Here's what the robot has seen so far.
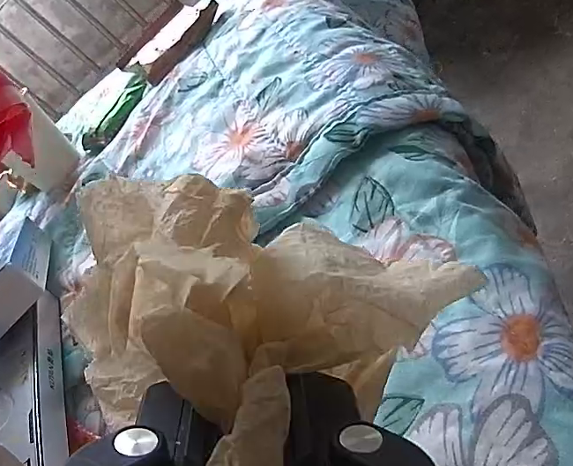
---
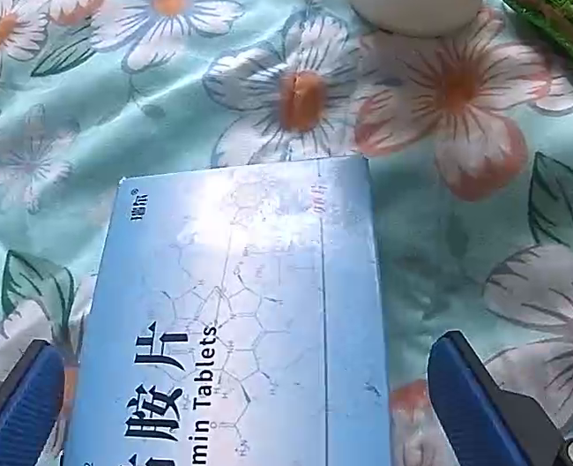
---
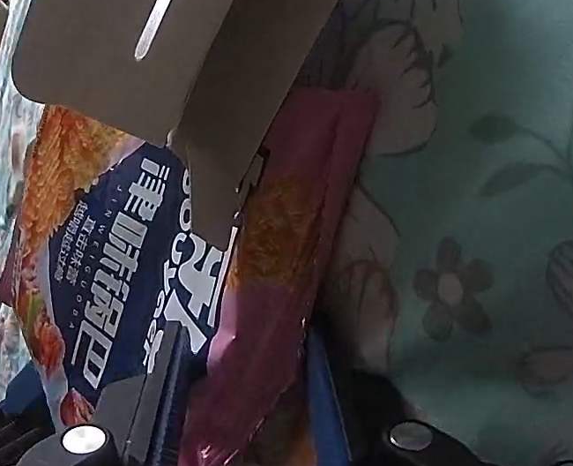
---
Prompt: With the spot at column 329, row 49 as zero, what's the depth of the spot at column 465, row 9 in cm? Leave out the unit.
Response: -2.5

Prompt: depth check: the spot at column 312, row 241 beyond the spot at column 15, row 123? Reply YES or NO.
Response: NO

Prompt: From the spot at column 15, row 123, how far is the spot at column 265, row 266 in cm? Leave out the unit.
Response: 29.6

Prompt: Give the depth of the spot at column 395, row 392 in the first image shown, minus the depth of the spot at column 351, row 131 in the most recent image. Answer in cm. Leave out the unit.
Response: 9.4

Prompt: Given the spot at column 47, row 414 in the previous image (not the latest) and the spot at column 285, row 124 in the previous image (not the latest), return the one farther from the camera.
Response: spot at column 285, row 124 in the previous image (not the latest)

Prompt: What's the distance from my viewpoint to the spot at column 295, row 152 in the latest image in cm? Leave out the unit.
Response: 10.4

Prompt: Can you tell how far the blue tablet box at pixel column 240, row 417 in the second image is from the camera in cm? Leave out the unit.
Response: 10.5

